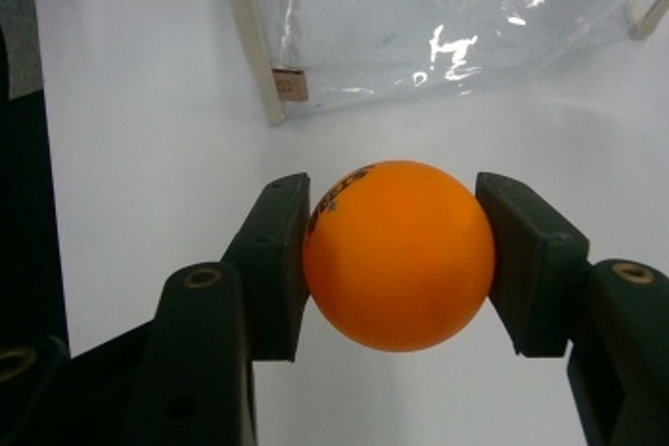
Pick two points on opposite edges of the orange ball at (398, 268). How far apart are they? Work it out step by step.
Physical size ≈ 4.4 cm
Endpoints: (398, 161), (398, 351)
Size in the image = 351 - 161 = 190 px
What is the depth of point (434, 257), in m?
0.086
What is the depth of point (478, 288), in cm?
9.0
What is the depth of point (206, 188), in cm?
28.1
